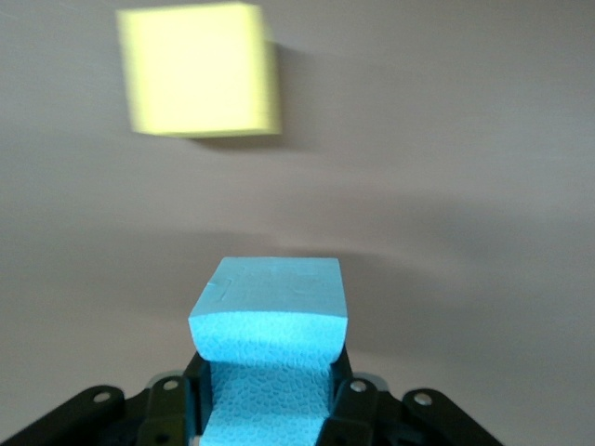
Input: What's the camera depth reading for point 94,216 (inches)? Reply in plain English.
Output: From the lens, point 94,216 is about 10.4 inches away.
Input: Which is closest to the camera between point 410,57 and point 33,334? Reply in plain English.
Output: Between point 410,57 and point 33,334, the one more in the foreground is point 410,57.
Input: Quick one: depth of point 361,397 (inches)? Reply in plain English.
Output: Point 361,397 is at a depth of 4.3 inches.
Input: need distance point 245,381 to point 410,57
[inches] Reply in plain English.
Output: A straight line from point 245,381 to point 410,57 would be 8.4 inches long.
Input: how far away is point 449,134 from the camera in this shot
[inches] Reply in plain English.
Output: The camera is separated from point 449,134 by 9.4 inches.
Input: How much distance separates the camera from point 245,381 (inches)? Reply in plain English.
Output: The z-distance from the camera to point 245,381 is 5.4 inches.
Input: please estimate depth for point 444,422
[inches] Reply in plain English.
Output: The scene depth at point 444,422 is 3.8 inches.
